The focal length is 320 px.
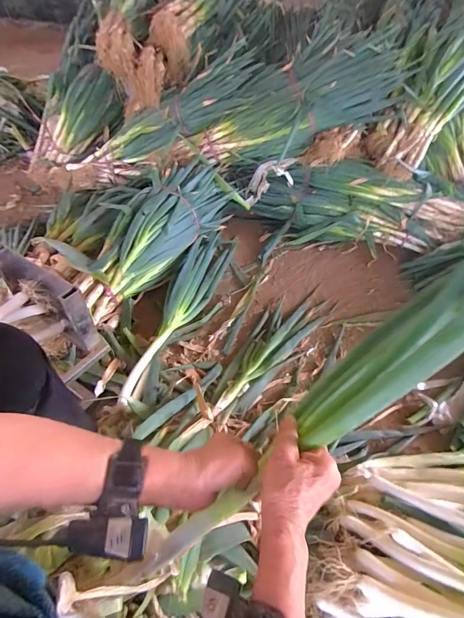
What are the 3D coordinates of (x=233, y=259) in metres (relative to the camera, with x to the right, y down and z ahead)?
(0.006, -0.200, 1.296)

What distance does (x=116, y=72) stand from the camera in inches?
56.66

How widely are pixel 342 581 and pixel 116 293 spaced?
905mm

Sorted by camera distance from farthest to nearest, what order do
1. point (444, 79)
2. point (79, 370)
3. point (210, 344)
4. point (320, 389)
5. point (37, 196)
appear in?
1. point (37, 196)
2. point (444, 79)
3. point (210, 344)
4. point (79, 370)
5. point (320, 389)

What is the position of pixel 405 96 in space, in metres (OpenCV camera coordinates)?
(0.678, -0.829, 1.256)

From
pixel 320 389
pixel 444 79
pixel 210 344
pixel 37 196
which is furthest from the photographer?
pixel 37 196

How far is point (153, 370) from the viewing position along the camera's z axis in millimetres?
894

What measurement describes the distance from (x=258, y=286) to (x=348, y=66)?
910 mm

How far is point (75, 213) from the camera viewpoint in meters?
1.292

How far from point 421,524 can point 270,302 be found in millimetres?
748

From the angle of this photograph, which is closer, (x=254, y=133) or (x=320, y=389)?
(x=320, y=389)

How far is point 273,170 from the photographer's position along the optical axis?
1.387 meters

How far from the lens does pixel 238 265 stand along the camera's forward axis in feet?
4.209

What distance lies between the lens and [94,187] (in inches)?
56.45

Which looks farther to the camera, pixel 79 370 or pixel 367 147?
pixel 367 147

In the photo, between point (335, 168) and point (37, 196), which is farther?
point (37, 196)

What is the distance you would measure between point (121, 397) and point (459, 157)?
156.0cm

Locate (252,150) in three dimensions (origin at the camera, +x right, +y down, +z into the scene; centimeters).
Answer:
(8.8, -68.5, 138.4)

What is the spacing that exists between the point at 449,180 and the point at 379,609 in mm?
1446

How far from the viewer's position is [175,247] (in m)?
1.194

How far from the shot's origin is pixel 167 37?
1.363m

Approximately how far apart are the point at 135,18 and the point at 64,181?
0.771 m

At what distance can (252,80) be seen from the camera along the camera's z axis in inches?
50.81
